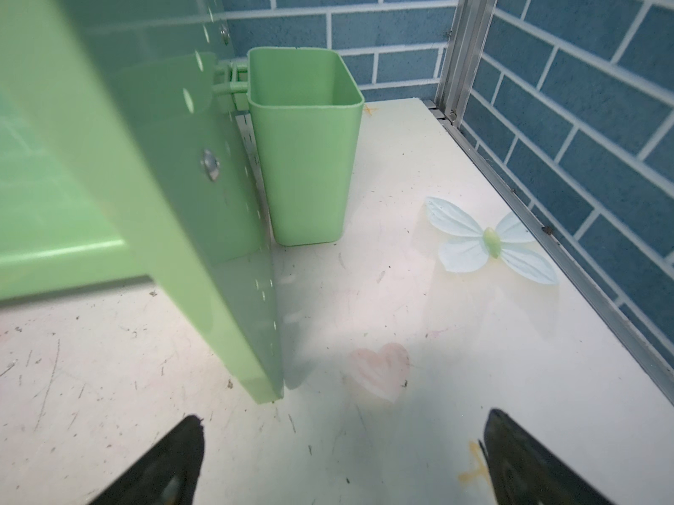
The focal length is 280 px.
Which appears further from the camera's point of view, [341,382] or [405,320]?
[405,320]

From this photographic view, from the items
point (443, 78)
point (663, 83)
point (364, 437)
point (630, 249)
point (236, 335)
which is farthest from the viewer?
point (443, 78)

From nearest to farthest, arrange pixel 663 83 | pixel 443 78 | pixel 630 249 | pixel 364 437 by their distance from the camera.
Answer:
pixel 364 437 < pixel 663 83 < pixel 630 249 < pixel 443 78

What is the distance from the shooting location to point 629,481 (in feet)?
0.440

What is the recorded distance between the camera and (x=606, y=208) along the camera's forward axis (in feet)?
0.809

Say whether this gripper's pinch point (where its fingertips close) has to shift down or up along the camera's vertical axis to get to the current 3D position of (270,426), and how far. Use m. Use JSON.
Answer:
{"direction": "down", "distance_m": 0.033}

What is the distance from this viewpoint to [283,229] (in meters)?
0.202

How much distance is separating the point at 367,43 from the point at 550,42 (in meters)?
0.199

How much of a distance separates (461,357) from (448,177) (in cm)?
17.7

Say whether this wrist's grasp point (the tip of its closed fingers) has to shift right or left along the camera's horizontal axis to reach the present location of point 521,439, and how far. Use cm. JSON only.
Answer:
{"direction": "right", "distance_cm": 4.8}

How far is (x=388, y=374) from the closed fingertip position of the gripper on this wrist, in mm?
80

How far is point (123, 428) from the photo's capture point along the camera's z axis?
0.488ft

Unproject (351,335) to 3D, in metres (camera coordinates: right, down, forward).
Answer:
(0.009, 0.050, 0.179)

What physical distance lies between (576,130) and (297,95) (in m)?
0.253

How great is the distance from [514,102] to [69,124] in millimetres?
406

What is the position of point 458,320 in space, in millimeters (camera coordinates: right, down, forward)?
(81, 43, 188)

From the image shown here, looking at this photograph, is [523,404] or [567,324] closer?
[523,404]

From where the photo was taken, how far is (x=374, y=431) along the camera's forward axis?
0.147 meters

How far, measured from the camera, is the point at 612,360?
0.173 metres

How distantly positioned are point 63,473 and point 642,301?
398 millimetres

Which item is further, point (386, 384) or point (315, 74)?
point (315, 74)

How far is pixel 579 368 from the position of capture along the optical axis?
0.170m

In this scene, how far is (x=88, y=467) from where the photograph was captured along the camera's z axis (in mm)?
138

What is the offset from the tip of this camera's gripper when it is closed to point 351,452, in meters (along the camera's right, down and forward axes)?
(0.008, 0.041, 0.049)

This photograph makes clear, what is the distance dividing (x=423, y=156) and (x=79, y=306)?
322 millimetres

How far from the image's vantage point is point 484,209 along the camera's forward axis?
258mm

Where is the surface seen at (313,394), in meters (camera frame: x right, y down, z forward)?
(-0.013, 0.076, 0.158)
